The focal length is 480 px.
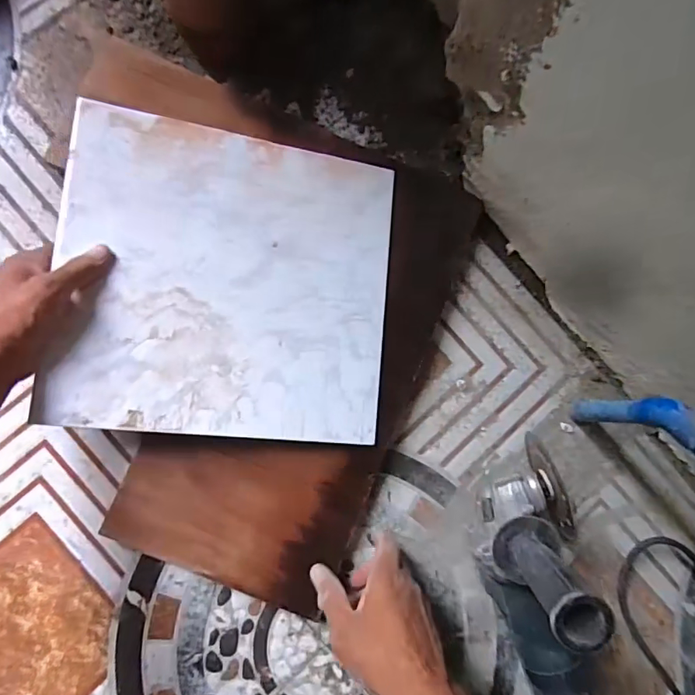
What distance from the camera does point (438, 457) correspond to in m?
0.497

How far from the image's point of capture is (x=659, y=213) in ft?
1.114

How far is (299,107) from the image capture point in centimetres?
52.7

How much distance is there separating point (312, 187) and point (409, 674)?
16.48 inches

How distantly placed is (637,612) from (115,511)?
0.530 meters

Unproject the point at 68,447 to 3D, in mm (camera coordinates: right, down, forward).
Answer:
(-269, 96, 465)

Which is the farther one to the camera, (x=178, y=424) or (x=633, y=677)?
(x=633, y=677)

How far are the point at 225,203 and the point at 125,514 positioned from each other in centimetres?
30.4

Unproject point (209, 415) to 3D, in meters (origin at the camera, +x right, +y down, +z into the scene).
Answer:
(-0.123, 0.061, 0.431)

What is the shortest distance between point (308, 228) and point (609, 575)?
465mm

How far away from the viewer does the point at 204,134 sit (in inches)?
17.89

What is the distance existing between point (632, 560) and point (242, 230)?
1.689 feet

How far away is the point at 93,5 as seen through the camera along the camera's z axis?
521mm

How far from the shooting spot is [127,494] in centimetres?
44.7

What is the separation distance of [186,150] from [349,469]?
33.7 cm

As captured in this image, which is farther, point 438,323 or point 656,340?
point 438,323

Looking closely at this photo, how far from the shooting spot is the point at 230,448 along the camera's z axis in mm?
458

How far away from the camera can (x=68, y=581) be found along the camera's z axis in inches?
17.84

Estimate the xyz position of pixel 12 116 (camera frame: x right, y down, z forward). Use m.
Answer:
(-0.347, -0.239, 0.500)

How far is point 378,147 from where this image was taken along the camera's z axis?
53.0cm
